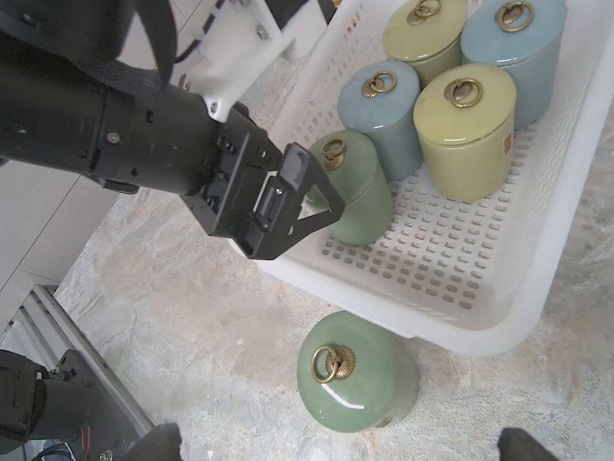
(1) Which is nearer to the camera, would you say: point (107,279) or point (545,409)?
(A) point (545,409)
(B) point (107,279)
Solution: (A) point (545,409)
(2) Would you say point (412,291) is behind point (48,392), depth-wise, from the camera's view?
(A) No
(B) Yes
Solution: (A) No
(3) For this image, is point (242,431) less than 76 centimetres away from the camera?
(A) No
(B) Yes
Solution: (B) Yes
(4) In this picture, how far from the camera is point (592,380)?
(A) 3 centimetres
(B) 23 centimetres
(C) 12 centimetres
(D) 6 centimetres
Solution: (B) 23 centimetres
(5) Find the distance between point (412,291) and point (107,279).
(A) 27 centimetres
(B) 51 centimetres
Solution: (B) 51 centimetres
